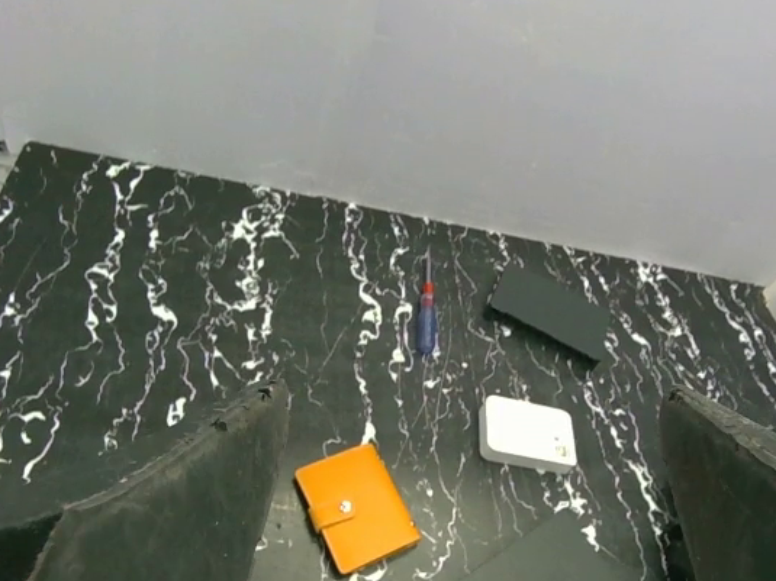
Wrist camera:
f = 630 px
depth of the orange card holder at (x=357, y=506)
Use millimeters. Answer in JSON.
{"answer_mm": 556}
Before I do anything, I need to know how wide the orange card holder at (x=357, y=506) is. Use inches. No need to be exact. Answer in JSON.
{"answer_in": 3}
